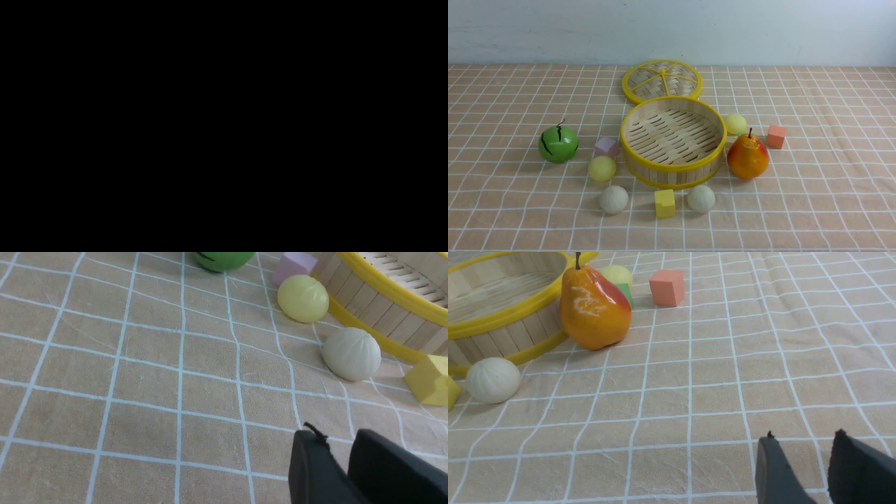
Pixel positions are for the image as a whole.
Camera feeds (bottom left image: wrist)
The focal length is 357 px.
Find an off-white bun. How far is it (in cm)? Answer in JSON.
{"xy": [351, 354], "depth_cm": 32.6}
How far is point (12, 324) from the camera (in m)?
0.260
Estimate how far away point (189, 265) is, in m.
0.384
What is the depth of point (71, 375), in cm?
24.6
